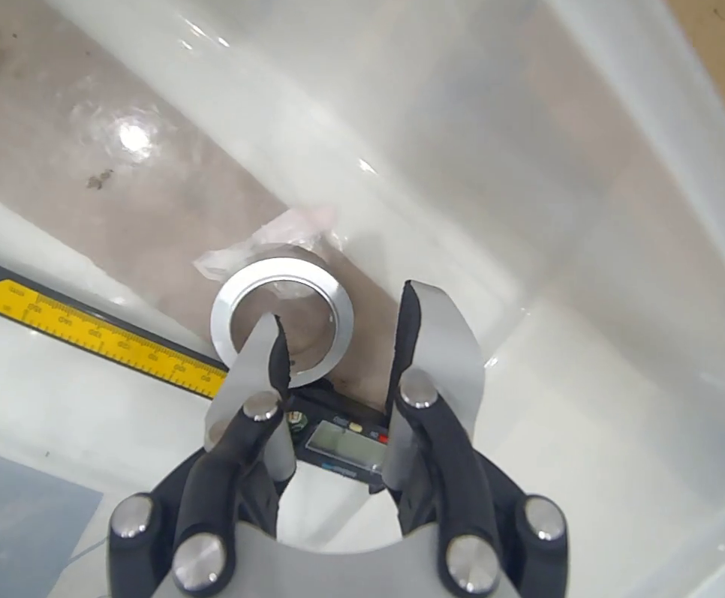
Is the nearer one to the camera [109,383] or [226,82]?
[226,82]

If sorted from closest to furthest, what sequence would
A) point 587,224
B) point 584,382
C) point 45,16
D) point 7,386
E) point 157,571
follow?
1. point 157,571
2. point 45,16
3. point 7,386
4. point 587,224
5. point 584,382

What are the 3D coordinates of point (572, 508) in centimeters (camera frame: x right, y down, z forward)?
(13.6, 13.4, 22.4)

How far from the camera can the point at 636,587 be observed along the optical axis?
289 millimetres

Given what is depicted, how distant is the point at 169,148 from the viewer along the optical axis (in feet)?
0.361

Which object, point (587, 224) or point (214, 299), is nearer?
point (214, 299)

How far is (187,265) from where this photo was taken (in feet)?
0.400

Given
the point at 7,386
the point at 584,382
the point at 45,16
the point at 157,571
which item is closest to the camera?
the point at 157,571

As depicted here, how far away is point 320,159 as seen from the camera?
0.401 ft

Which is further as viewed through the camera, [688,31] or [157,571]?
[688,31]

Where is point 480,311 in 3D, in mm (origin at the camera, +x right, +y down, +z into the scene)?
(51, 6, 157)

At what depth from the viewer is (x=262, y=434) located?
0.077 meters

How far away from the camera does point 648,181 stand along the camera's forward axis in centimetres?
15.6

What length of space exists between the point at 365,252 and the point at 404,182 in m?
0.028

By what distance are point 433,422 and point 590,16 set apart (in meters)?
0.152

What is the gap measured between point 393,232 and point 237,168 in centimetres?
5.9

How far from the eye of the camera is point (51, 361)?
12.1 cm

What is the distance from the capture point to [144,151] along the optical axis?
109mm

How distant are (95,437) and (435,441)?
0.141m

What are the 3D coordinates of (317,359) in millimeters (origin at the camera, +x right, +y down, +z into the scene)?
(-16, 22, 128)

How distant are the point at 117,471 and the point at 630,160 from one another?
0.826 ft

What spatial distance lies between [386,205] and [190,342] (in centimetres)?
8.8

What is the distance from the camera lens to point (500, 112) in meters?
0.131
